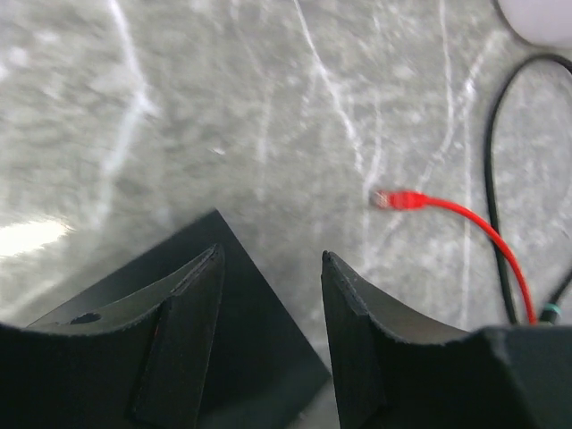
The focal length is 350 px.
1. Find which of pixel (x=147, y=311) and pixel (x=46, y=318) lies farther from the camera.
Pixel (x=46, y=318).
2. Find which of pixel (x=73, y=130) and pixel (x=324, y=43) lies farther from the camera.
Pixel (x=324, y=43).
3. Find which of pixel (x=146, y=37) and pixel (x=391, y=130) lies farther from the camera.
Pixel (x=391, y=130).
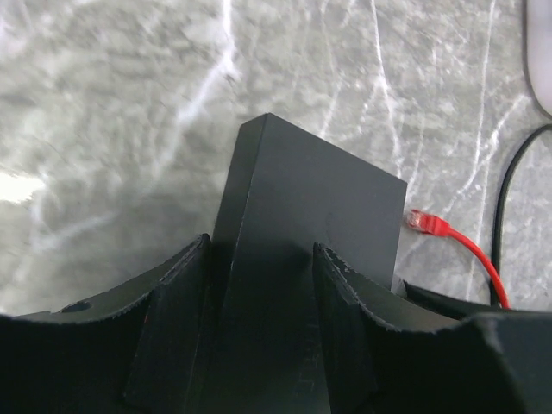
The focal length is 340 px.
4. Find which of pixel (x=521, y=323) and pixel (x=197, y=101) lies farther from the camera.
Pixel (x=197, y=101).
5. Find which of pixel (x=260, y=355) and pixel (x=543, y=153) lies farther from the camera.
Pixel (x=543, y=153).
